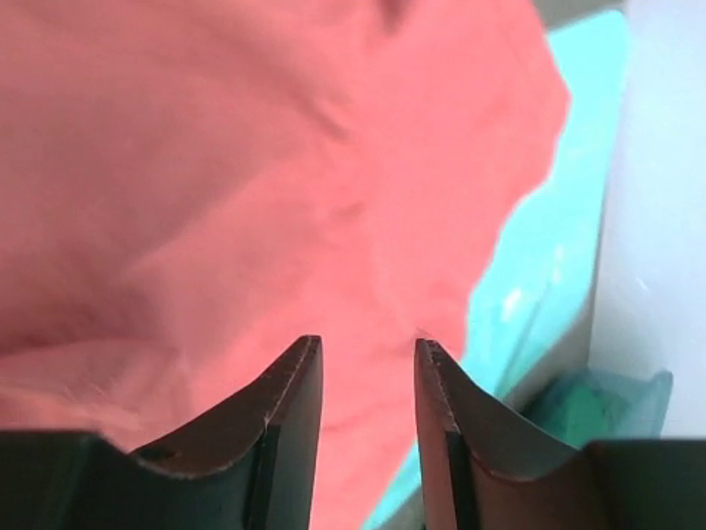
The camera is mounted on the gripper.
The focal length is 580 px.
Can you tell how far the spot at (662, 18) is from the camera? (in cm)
37.1 centimeters
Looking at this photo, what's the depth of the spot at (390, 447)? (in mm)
303 millimeters
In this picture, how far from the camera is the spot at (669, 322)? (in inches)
19.3 inches
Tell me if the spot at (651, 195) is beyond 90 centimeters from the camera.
No
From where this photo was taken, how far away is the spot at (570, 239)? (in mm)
426 millimeters
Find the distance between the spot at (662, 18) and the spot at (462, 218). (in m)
0.211 meters
